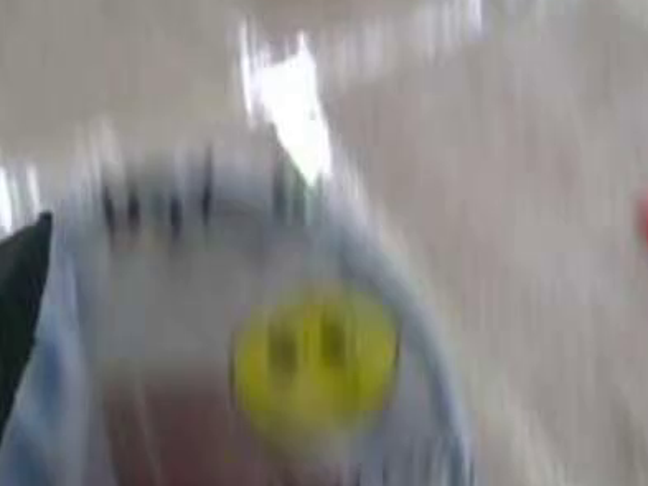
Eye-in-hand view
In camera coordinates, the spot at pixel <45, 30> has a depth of 78.7 cm.
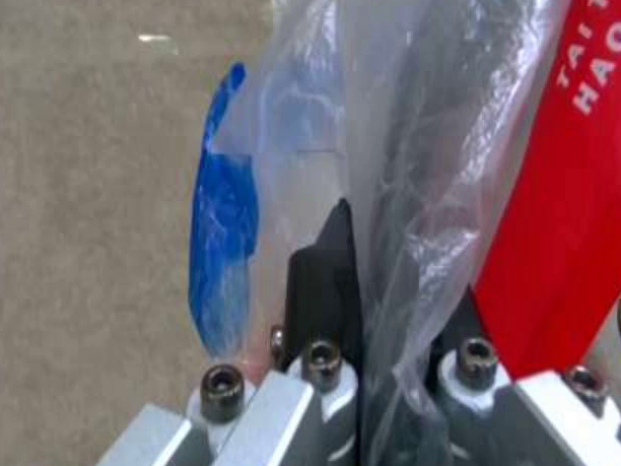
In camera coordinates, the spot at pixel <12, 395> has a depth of 44.7 cm.
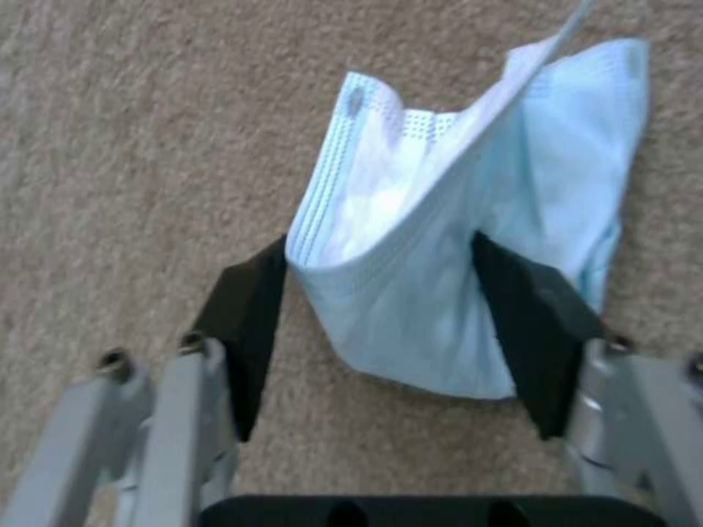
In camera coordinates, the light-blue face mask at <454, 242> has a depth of 11.9 cm.
